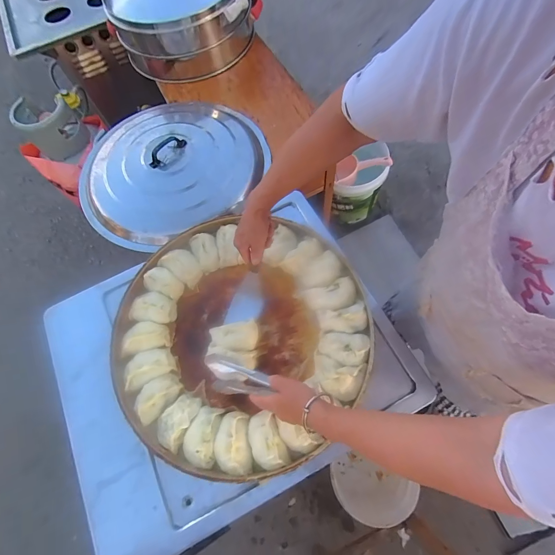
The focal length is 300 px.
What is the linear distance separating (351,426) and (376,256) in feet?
4.13

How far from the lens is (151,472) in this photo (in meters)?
0.64

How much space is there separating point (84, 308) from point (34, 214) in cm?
131.8

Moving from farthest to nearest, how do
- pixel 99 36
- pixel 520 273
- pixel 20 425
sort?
pixel 20 425 > pixel 99 36 > pixel 520 273

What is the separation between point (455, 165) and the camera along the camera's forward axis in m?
0.35

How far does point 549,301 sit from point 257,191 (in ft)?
1.33

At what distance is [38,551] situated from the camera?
3.913ft

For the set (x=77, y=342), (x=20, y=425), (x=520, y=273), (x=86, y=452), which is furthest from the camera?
(x=20, y=425)

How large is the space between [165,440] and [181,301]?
0.29 metres

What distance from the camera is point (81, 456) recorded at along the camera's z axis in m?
0.65

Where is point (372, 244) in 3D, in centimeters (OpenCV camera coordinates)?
(48.4, -16.6, 154.4)

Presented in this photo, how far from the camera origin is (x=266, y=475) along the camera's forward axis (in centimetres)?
54.7

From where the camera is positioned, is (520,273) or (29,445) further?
(29,445)

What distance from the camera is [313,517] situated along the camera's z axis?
1.14 meters

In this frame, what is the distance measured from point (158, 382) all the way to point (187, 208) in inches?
17.51

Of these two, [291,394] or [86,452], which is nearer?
[291,394]

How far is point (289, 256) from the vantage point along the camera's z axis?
0.70m

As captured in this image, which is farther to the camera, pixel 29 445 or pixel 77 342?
pixel 29 445

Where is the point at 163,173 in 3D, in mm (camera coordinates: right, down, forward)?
(-320, -293, 858)

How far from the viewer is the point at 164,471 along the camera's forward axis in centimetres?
63.9

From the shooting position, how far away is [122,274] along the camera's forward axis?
31.69 inches

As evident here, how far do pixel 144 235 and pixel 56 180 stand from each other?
708mm

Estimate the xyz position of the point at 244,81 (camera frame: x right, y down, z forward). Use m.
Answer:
(-0.116, -0.694, 1.076)
